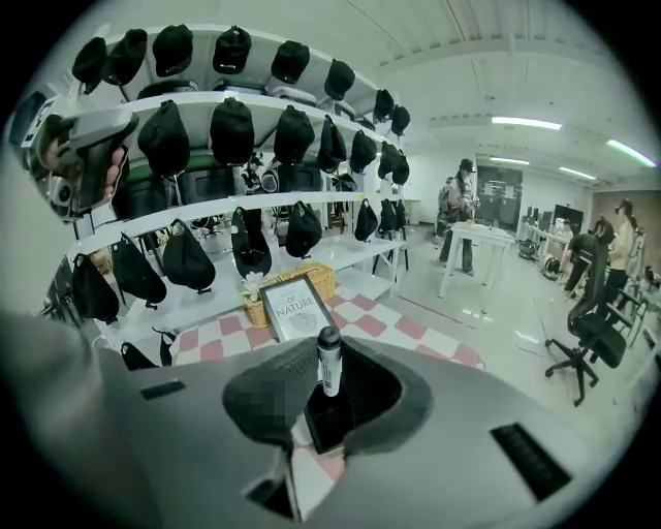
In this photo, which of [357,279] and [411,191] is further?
[411,191]

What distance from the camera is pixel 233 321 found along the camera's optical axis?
1.450 ft

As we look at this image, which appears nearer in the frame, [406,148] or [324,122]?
[324,122]

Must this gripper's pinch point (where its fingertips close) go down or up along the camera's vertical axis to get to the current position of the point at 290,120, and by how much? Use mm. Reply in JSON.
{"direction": "up", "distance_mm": 577}

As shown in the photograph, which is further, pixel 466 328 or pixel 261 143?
pixel 466 328

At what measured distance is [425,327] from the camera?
383mm

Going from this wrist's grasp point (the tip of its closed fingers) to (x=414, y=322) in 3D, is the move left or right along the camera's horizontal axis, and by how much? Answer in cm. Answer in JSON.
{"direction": "right", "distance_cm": 25.7}

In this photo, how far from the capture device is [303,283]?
461 mm

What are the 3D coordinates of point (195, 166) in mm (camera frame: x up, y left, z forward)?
(409, 576, 486)

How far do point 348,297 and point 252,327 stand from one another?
33.6 centimetres

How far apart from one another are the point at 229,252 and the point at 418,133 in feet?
15.852

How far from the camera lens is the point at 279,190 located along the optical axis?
2.448 ft

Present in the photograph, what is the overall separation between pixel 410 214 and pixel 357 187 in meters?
3.441

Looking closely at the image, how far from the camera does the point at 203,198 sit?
0.552 m

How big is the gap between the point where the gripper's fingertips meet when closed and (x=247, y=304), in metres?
0.376

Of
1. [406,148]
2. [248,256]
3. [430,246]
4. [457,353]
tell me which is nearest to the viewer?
[457,353]

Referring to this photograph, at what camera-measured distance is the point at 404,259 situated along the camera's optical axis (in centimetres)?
248.5

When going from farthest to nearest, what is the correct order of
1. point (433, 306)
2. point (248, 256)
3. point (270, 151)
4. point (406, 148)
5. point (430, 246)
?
point (406, 148) > point (430, 246) > point (433, 306) > point (270, 151) > point (248, 256)

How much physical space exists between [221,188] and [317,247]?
80.8cm

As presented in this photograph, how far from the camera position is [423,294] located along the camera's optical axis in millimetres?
1565

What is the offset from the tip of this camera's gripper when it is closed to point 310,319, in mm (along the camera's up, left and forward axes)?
(-102, 43, 290)

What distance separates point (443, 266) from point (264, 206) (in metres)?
2.644

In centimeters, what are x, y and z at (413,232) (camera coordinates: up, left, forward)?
(77.0, -229.5, 388.4)

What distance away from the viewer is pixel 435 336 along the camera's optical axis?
345 mm

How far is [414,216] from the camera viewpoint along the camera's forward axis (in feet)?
13.271

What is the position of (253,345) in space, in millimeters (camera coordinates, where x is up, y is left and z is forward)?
(-223, 200, 359)

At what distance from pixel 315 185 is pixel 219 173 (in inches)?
19.93
